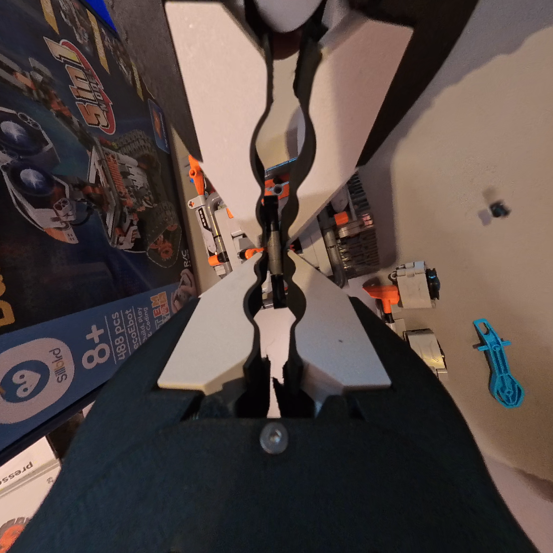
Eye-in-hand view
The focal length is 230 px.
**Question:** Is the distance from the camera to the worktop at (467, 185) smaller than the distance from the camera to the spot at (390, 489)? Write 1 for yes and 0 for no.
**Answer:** 0

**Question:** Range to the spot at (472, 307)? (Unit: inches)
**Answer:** Depth: 9.7 in.

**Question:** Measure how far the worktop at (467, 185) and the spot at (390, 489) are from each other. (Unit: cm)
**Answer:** Somewhere around 28.3 cm.

